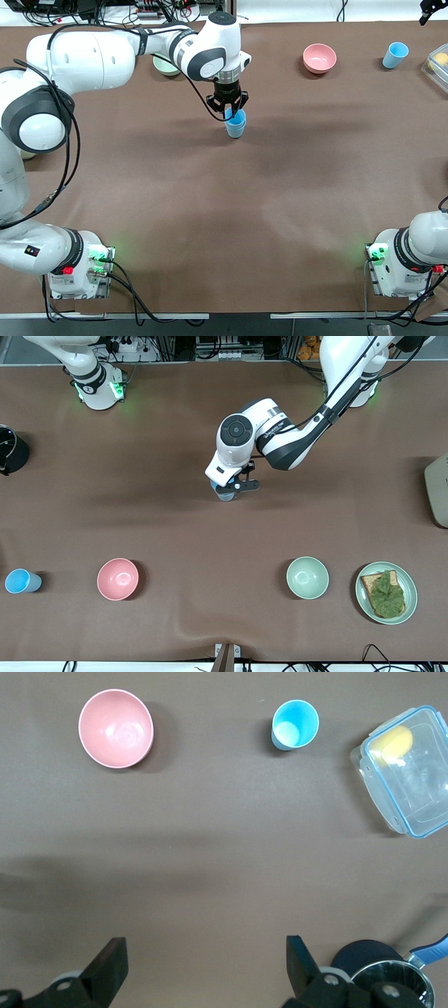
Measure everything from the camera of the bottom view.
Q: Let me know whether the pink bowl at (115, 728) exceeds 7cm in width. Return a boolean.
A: true
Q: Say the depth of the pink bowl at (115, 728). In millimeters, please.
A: 514mm
